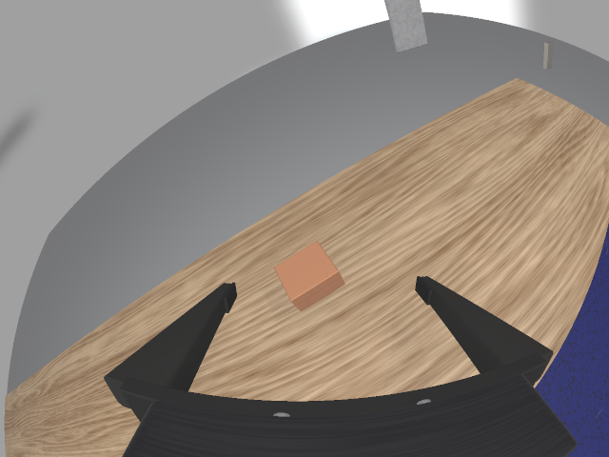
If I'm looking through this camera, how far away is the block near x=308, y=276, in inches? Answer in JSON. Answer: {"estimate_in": 6.1}
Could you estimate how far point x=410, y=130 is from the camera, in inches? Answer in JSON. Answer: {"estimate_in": 50.3}
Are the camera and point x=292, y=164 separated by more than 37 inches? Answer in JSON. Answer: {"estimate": true}
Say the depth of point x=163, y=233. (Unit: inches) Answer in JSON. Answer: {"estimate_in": 58.9}
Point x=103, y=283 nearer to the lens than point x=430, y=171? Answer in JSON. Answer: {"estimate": false}
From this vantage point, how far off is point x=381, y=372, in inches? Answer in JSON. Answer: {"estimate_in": 4.9}
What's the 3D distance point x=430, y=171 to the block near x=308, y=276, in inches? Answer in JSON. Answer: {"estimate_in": 5.4}
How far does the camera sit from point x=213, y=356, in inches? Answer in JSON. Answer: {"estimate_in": 6.4}
